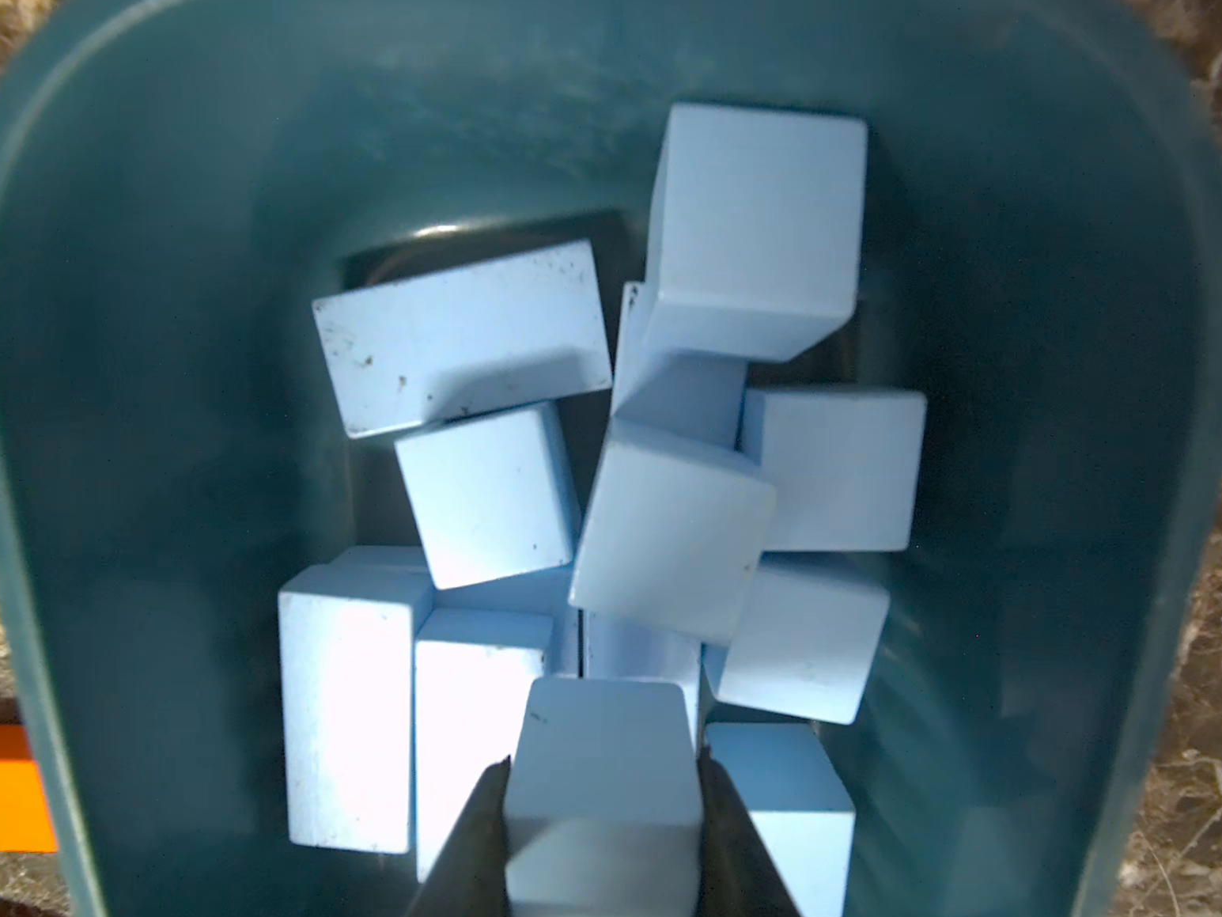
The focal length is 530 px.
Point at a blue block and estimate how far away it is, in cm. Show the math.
Location: (487, 467)
Edges: (414, 515), (571, 479)
Apparent size = sqrt((571 - 414)^2 + (515 - 479)^2) = 161 px
Real size ≈ 3.2 cm
Depth = focal length * real size / apparent size = 530 * 3.2 / 161 = 10.5 cm
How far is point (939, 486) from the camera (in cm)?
11.2
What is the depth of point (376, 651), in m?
0.11
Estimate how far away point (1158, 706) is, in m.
0.07
